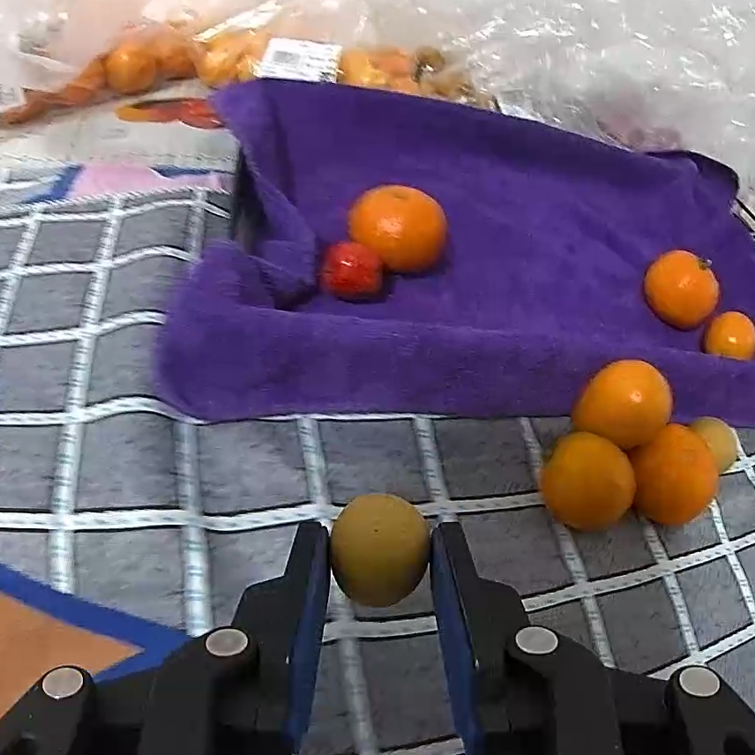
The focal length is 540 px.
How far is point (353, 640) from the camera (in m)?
0.141
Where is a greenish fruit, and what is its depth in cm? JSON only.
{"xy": [379, 548], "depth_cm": 10.7}
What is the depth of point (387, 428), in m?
0.189
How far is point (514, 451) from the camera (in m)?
0.197
